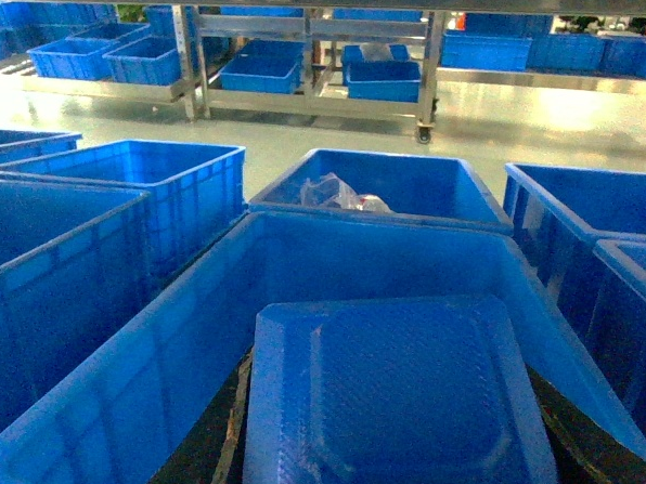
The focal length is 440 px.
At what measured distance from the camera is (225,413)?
69 mm

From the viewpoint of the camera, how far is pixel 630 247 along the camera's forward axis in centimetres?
49.2

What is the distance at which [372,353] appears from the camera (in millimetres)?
67

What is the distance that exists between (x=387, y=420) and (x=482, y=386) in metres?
0.02

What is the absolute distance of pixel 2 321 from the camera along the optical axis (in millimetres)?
384

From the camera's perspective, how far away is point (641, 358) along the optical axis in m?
0.40

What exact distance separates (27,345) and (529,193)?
0.78 meters

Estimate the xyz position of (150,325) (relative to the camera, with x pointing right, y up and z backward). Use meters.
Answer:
(-0.122, -0.059, -0.311)

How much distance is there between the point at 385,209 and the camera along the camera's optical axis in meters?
0.88

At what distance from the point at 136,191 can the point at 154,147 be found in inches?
18.66

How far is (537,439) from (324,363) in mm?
33

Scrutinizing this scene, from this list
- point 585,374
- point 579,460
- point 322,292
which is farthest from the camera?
point 322,292

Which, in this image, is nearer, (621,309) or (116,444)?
(116,444)

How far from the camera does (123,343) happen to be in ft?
0.93

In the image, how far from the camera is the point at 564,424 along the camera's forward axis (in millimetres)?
65

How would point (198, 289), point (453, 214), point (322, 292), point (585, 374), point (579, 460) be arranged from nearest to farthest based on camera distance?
point (579, 460) < point (585, 374) < point (198, 289) < point (322, 292) < point (453, 214)

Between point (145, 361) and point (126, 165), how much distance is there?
87.7 centimetres

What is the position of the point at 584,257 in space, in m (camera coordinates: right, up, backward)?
(0.335, -0.020, -0.552)

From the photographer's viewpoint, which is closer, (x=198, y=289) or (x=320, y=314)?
(x=320, y=314)

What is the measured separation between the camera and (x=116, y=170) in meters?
1.03

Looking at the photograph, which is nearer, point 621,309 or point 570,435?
point 570,435

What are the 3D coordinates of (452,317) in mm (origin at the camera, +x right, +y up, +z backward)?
(21, -13, -71)

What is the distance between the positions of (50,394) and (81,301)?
0.936 ft
